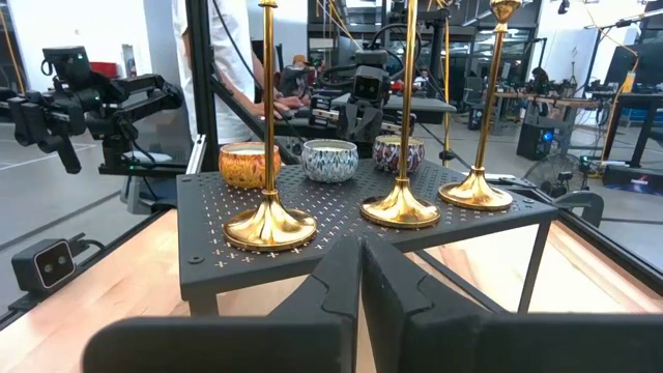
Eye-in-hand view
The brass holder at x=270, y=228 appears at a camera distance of 227 mm.
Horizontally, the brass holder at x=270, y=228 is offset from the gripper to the left.
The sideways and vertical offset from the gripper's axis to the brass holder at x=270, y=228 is 50 mm to the left and 49 mm down.
